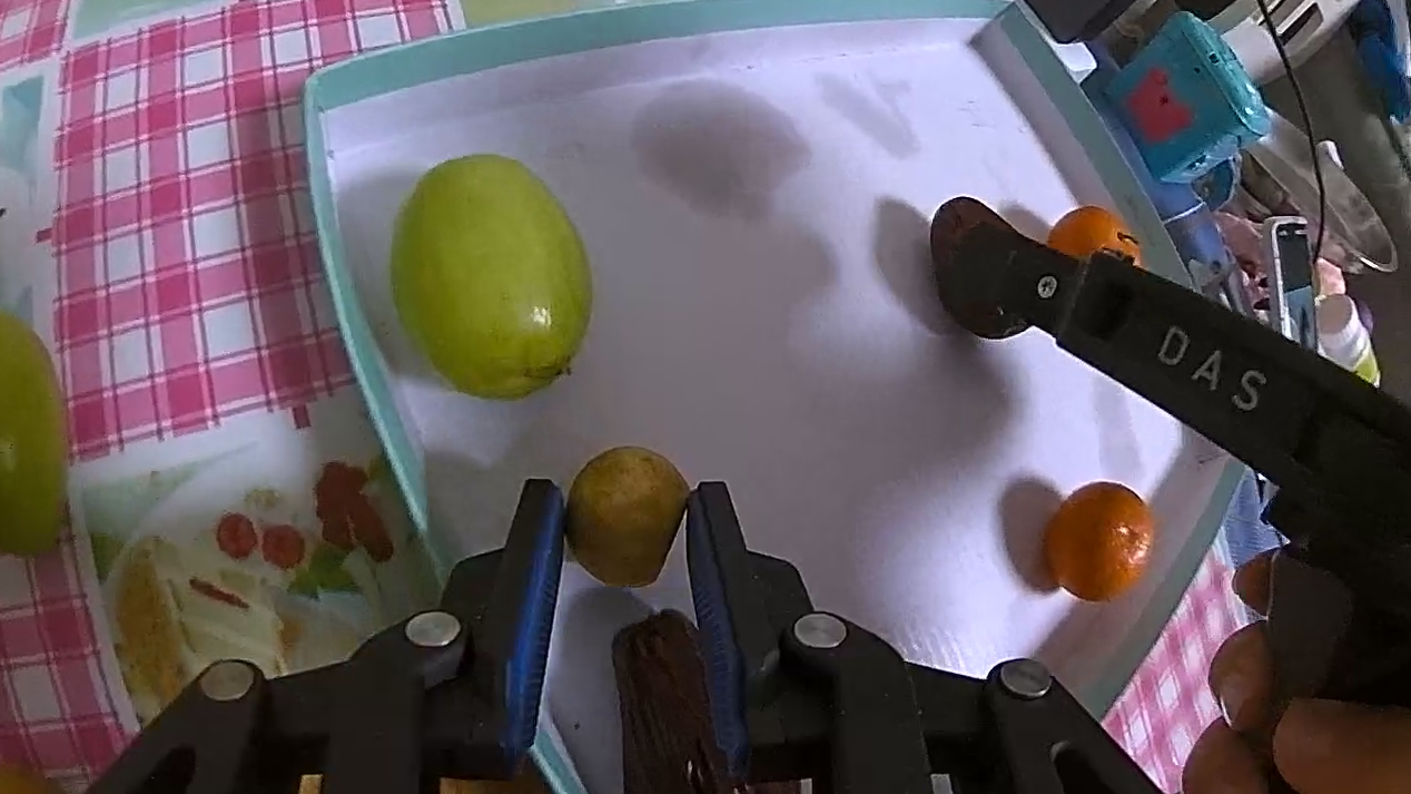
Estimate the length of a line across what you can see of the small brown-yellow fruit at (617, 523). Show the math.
Real span ≈ 2.5 cm
Opposite edges: (596, 577), (647, 450)
Span in pixels = √((647 - 596)² + (577 - 450)²) = 137 px
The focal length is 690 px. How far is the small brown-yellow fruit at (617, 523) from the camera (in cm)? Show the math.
Depth = focal length · real span / span in pixels = 690 · 2.5 / 137 = 12.6 cm
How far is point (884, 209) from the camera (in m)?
0.204
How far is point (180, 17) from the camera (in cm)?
16.0
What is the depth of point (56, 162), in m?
0.136
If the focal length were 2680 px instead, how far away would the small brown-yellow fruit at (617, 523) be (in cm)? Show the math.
Depth = focal length · real span / span in pixels = 2680 · 2.5 / 137 = 48.9 cm
